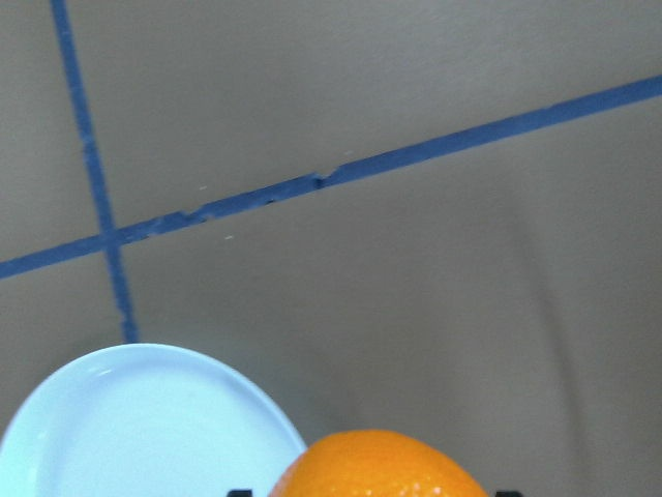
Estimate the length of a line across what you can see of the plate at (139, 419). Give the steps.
Real size: about 15.4 cm
Opposite edges: (13, 420), (288, 420)
Size in the image = 288 - 13 = 275 px
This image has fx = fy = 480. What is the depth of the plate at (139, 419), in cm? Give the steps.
Distance = focal length * real size / size in the image = 480 * 15.4 / 275 = 26.9 cm
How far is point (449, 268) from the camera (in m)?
0.245
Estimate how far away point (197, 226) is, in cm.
27.0
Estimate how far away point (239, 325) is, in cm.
26.2
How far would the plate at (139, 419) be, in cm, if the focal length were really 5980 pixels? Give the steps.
Distance = focal length * real size / size in the image = 5980 * 15.4 / 275 = 334.9 cm
